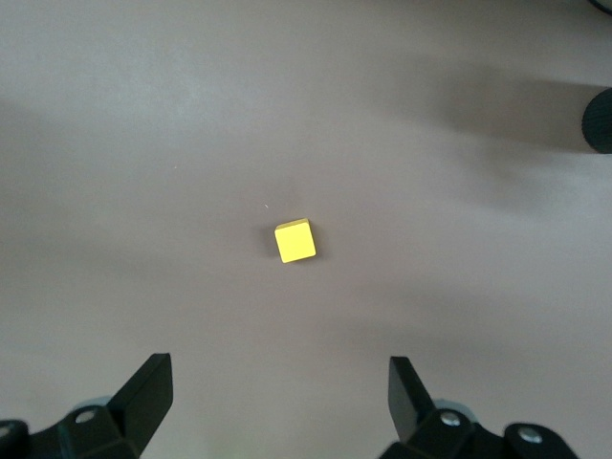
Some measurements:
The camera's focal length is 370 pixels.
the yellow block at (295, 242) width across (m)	0.052
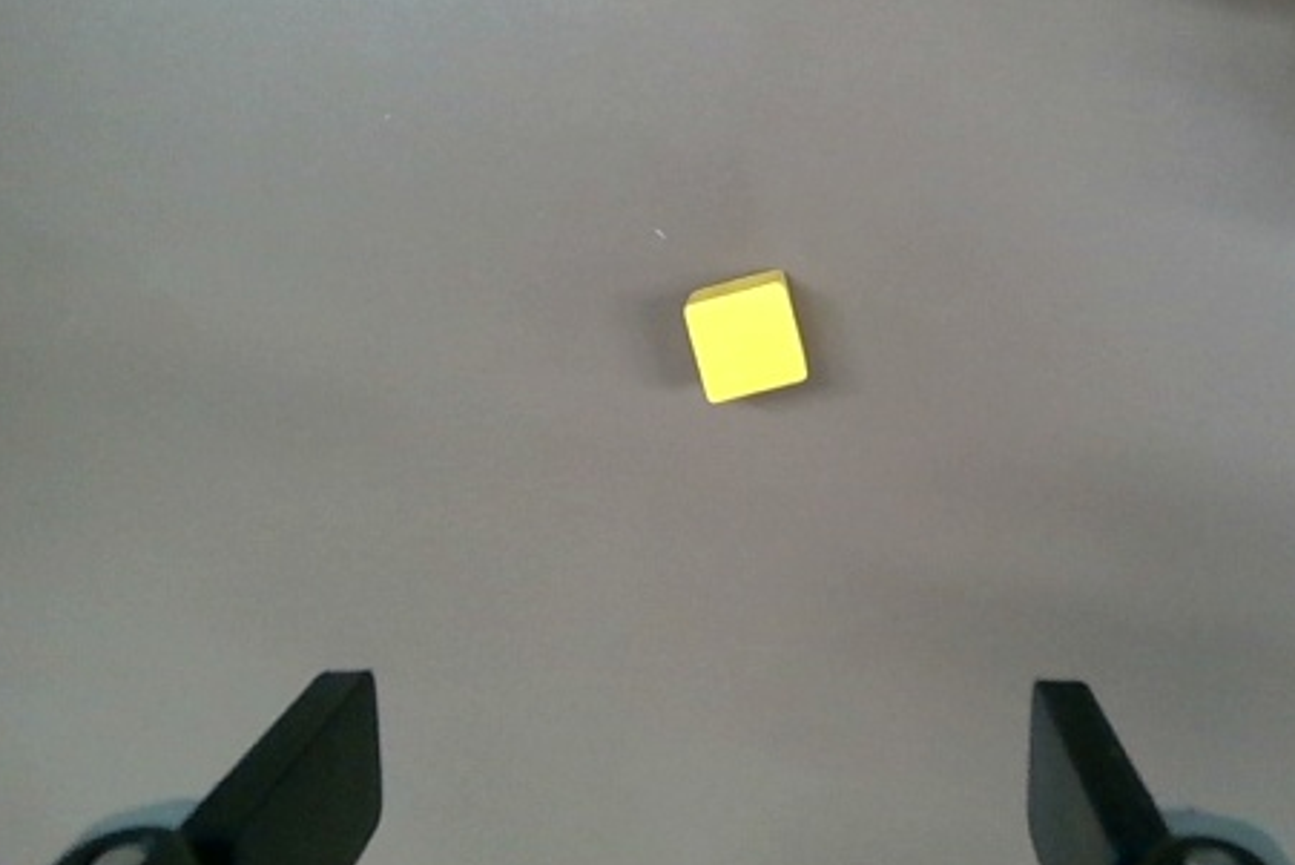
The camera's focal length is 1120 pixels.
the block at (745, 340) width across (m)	0.053
